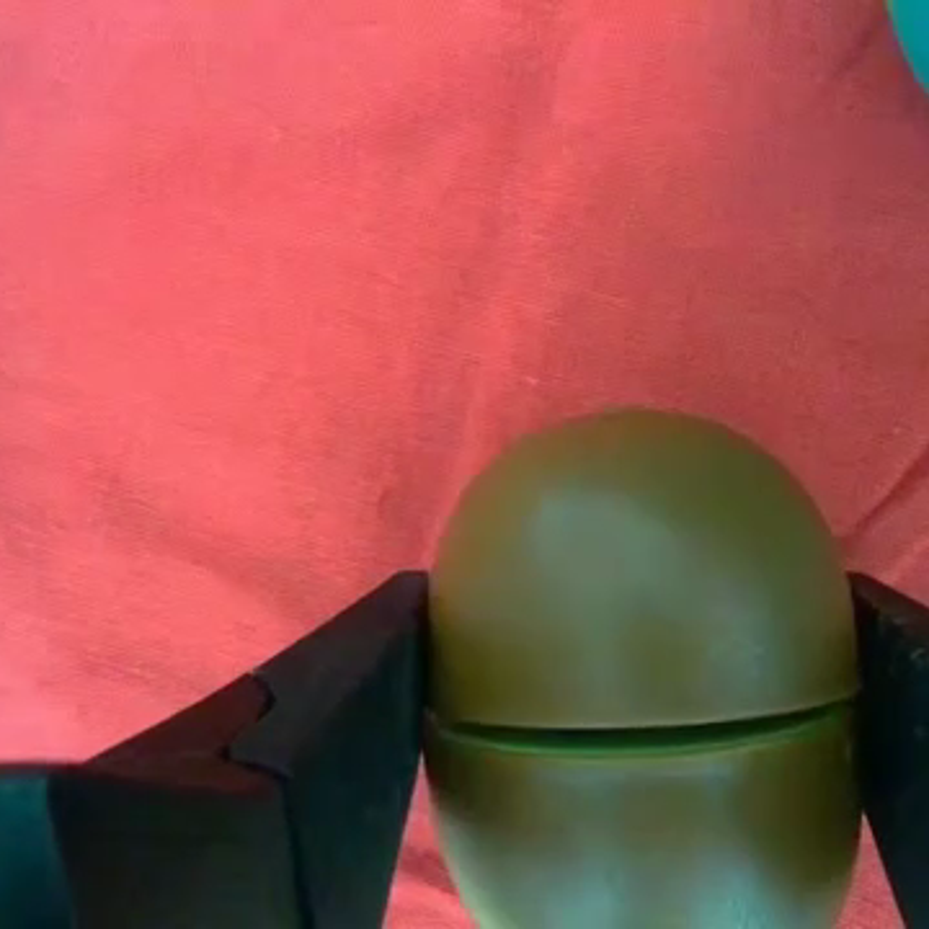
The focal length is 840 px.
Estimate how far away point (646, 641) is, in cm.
7.9
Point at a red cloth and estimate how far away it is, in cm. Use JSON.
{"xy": [298, 241], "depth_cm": 11.9}
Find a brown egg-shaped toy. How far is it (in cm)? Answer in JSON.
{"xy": [641, 646], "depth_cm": 7.9}
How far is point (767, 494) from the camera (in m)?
0.090
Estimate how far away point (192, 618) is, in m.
0.119
